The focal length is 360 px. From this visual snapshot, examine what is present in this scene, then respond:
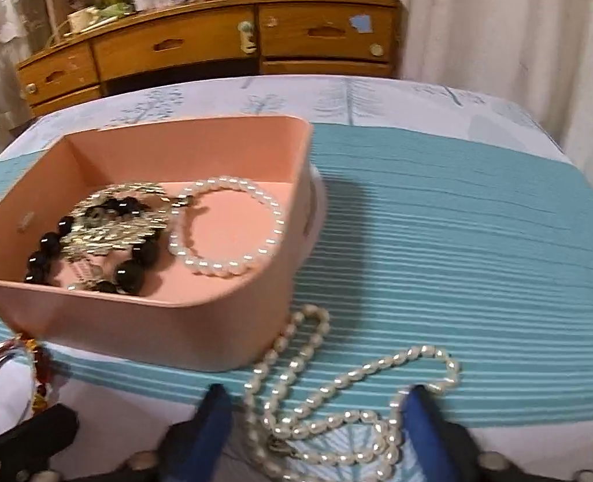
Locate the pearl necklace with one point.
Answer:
(317, 426)

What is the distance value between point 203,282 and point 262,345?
4.9cm

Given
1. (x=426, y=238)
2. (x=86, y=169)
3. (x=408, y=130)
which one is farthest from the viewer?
(x=408, y=130)

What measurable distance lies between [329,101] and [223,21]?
26.36 inches

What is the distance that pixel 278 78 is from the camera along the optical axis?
37.3 centimetres

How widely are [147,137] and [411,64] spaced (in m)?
0.659

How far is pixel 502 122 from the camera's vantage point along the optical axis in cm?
29.8

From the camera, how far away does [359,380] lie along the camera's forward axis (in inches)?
4.84

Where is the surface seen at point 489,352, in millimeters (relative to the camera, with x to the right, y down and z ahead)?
(81, 45, 127)

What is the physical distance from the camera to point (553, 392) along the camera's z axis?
11.0 cm

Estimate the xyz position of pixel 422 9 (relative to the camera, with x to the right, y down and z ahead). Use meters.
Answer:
(0.237, -0.479, 0.568)

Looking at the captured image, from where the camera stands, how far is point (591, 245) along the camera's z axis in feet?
0.568

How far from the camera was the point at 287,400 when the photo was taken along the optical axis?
118mm

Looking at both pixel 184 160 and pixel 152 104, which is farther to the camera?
pixel 152 104

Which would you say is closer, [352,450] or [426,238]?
[352,450]

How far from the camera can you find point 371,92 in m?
0.333

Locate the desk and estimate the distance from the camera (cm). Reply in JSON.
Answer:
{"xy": [489, 260], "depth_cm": 16.5}

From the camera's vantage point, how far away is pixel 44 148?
317 millimetres

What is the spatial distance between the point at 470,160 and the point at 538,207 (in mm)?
63
